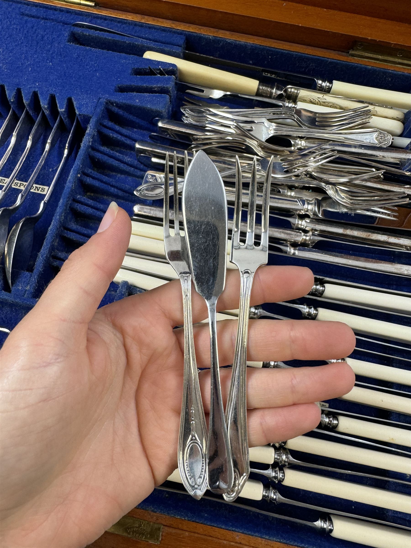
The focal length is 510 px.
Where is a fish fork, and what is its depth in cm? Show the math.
Pixel: (239, 365)
Opposite edges: (234, 499), (256, 159)
Apparent size = sqrt((256 - 234)^2 + (499 - 159)^2) = 341 px
Actual size ≈ 14.1 cm
Distance from the camera = focal length * actual size / apparent size = 510 * 14.1 / 341 = 21.1 cm
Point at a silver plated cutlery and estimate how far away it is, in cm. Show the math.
Pixel: (209, 288)
Opposite edges: (200, 151), (219, 493)
Apparent size = sqrt((219 - 200)^2 + (493 - 151)^2) = 343 px
Actual size ≈ 14.7 cm
Distance from the camera = focal length * actual size / apparent size = 510 * 14.7 / 343 = 21.9 cm
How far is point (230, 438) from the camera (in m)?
0.20
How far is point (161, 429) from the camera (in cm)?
21.0
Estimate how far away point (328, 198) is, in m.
0.28
